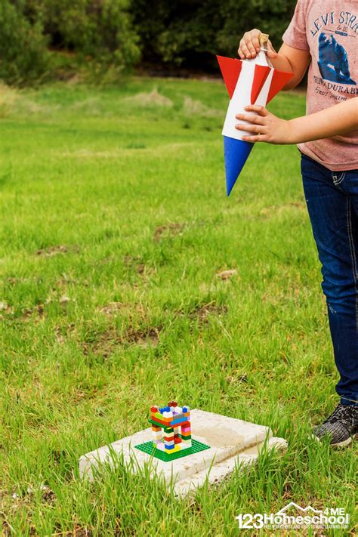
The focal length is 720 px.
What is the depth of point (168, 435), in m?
2.668
